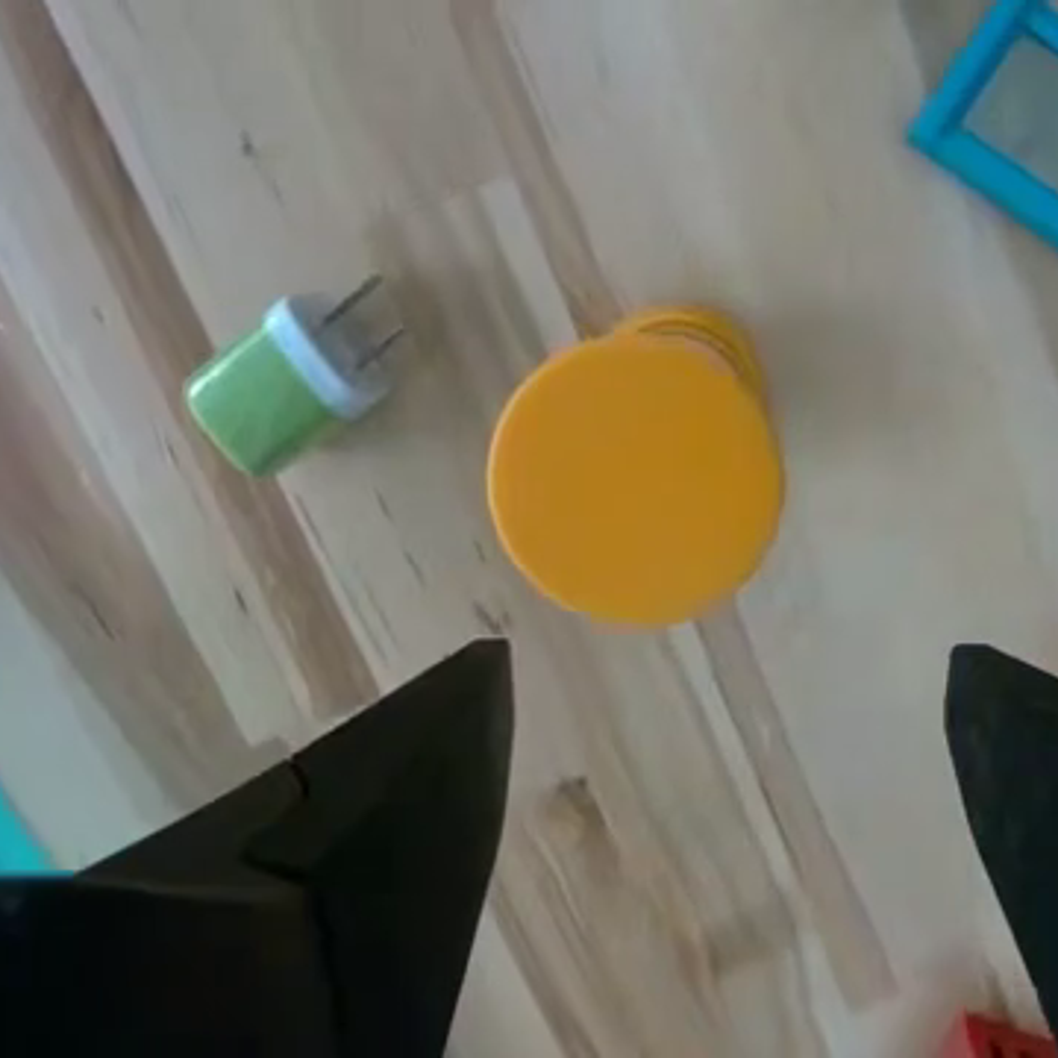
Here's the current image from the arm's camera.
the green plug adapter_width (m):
0.03
